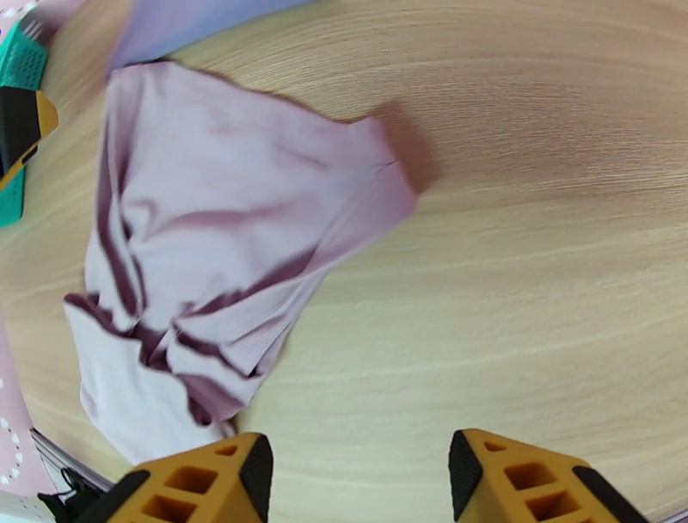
[request] Would a 10 cm advance of the gripper push its fingertips past the spot where they're even with the lavender garment at x=161, y=26? Write 1 for yes and 0 for no.
[reply] 0
[request] What's the sideways direction that gets the gripper in line with the mauve garment at x=235, y=194?
[reply] left
[request] Camera stays still; the lavender garment at x=161, y=26 moves. Right or left to be horizontally centred?
[reply] right
